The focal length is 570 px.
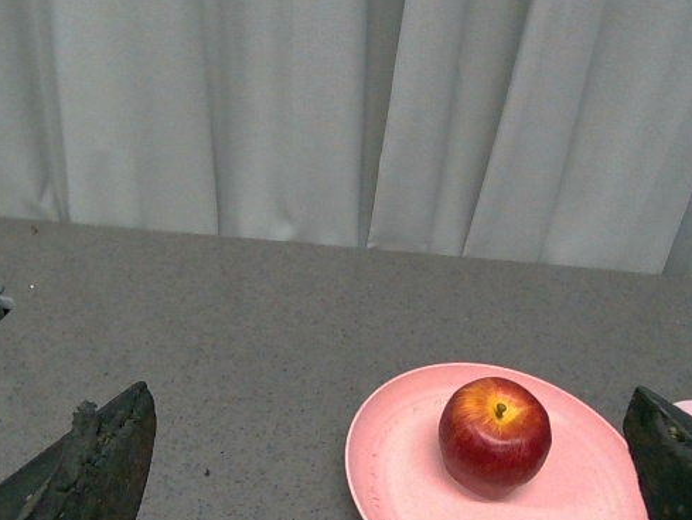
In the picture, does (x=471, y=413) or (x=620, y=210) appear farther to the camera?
(x=620, y=210)

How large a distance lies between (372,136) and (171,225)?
0.293 m

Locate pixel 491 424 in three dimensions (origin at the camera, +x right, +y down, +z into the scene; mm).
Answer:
(102, 115, 390)

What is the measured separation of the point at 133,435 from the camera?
8.6cm

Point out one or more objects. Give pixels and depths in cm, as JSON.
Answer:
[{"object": "salmon-pink plate", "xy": [428, 517], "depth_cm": 39.4}, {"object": "dark red apple", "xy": [494, 432], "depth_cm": 38.6}, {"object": "speckled grey table", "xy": [205, 320], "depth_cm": 59.2}, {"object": "pale curtain", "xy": [306, 94], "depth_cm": 66.3}]

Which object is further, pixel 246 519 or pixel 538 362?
pixel 538 362

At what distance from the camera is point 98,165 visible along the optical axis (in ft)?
2.375

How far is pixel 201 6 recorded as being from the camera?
634 millimetres

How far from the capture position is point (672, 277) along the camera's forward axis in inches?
29.64

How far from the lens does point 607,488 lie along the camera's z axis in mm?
423

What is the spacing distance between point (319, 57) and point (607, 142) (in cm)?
35.1

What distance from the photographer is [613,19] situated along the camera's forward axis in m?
0.621

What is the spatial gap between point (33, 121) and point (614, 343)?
2.452 feet

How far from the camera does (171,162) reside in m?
0.717

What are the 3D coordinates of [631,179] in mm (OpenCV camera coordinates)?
(346, -97, 697)

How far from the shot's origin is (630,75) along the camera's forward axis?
64.3 cm

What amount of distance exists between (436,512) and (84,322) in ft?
1.309

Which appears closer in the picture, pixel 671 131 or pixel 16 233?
pixel 671 131
